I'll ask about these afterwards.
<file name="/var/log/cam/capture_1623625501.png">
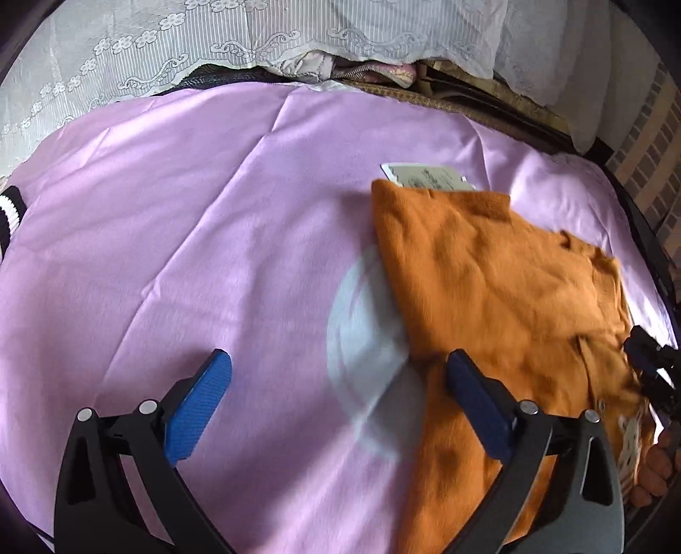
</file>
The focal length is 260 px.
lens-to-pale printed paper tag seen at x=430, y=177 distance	233 mm
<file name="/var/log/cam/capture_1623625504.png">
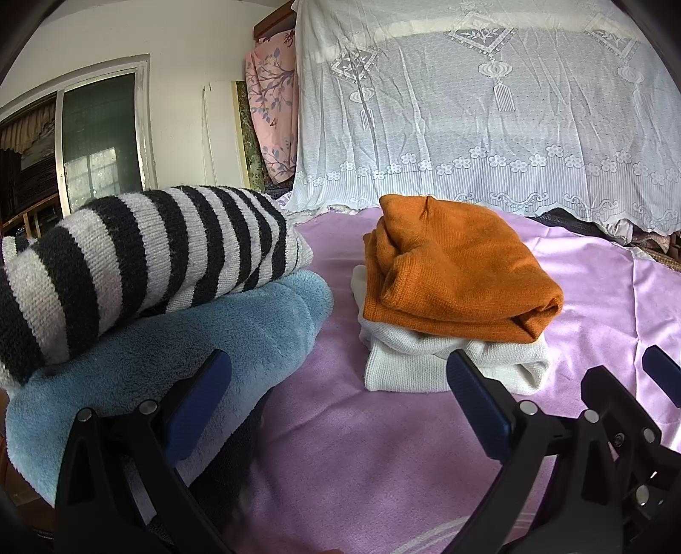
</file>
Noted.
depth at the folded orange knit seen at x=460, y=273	168 mm
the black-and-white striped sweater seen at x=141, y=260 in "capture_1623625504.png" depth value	88 mm
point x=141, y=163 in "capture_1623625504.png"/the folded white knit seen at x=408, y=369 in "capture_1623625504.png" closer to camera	the folded white knit seen at x=408, y=369 in "capture_1623625504.png"
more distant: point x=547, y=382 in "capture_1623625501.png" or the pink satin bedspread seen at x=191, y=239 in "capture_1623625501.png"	the pink satin bedspread seen at x=191, y=239 in "capture_1623625501.png"
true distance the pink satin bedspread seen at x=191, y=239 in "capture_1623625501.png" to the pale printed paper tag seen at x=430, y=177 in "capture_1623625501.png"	216 mm
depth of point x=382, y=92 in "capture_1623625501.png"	386 mm
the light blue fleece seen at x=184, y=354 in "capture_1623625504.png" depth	110 mm
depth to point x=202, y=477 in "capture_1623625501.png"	75 mm
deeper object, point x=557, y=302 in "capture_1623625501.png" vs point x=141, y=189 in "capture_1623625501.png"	point x=141, y=189 in "capture_1623625501.png"
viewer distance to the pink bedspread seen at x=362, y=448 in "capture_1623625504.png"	150 mm
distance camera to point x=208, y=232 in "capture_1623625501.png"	158 mm
